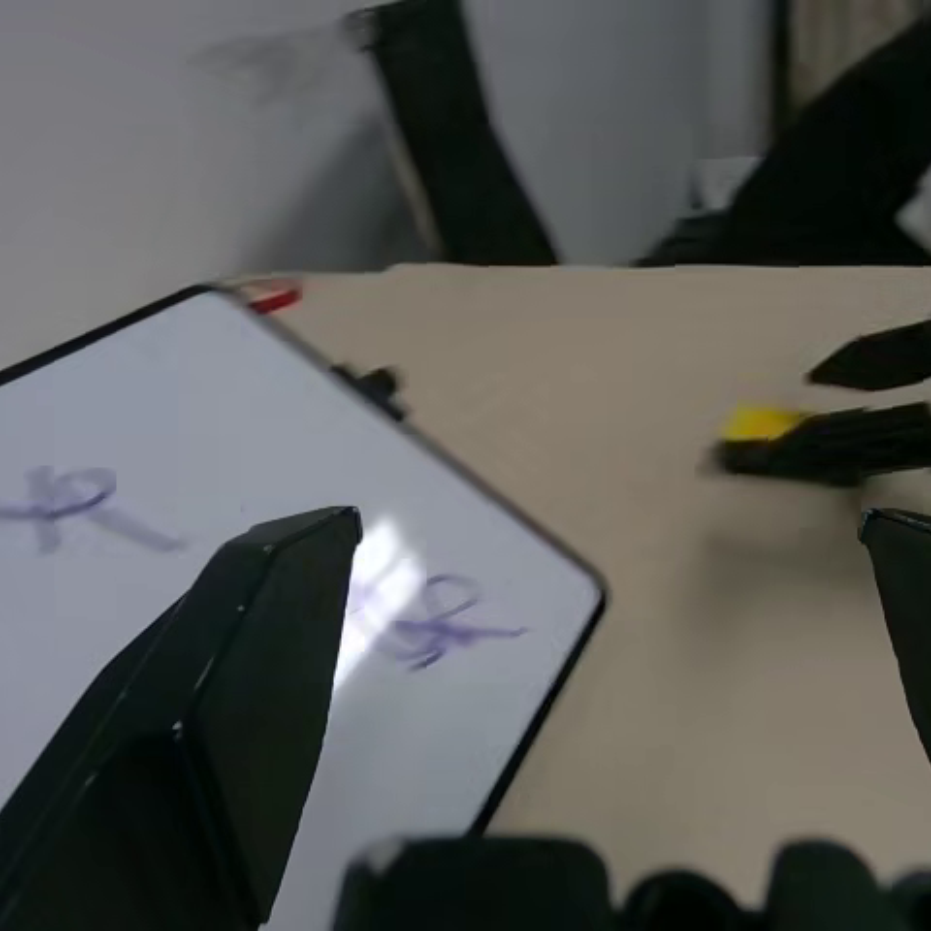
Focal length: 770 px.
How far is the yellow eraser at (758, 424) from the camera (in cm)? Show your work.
True size ≈ 3.7 cm
Opposite edges: (728, 424), (800, 424)
Size in the image = 800 − 728 = 72 px
Depth = focal length × true size ÷ size in the image = 770 × 3.7 ÷ 72 = 39.6 cm
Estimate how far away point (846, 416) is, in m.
0.346
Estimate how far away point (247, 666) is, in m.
0.067
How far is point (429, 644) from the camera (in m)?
0.242
